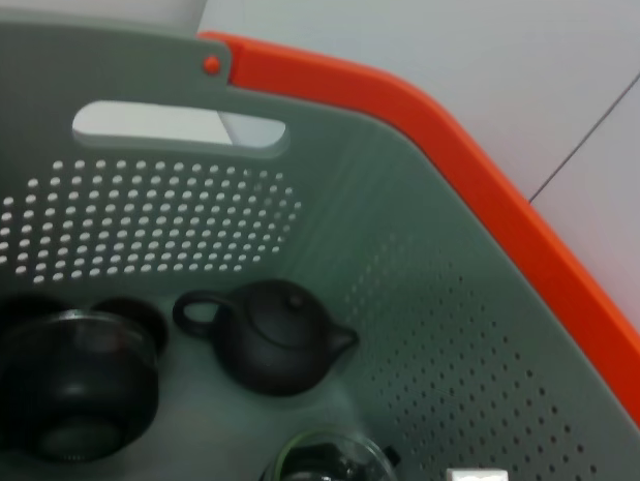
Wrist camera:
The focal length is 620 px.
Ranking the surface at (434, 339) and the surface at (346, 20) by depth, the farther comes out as the surface at (346, 20).
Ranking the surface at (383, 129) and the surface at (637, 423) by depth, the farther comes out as the surface at (383, 129).
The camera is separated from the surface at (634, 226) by 30.3 cm.
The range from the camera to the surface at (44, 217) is 31.6 cm.
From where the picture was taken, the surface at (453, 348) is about 34.4 cm away.
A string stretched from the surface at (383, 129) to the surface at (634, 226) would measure 14.1 cm.
